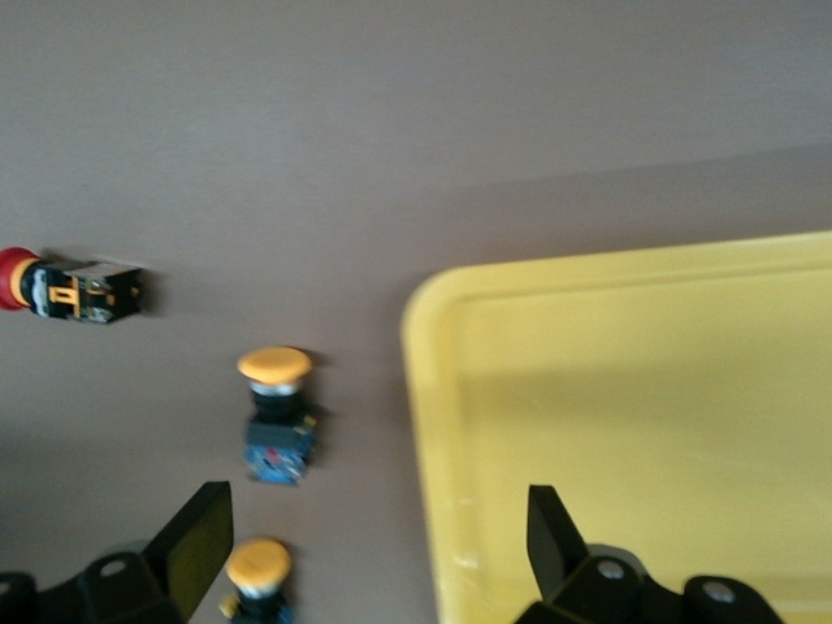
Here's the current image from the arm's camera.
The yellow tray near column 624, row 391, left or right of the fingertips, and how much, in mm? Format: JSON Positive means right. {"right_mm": 130}
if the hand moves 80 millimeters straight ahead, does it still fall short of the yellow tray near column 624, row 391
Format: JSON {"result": true}
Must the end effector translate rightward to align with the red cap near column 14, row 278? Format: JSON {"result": false}
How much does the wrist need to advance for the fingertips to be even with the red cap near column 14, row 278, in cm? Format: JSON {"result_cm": 12.7}
